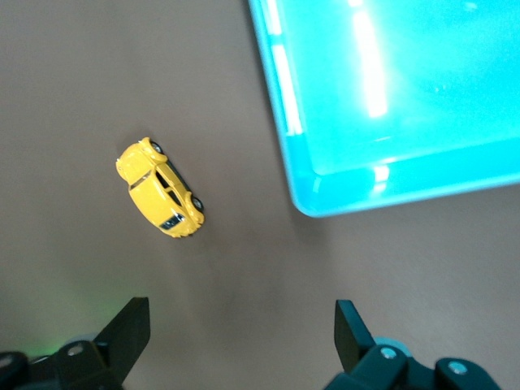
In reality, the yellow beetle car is 5.4 cm wide.
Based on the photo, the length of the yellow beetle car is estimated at 10.7 cm.
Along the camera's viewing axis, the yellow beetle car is 29.7 cm out.
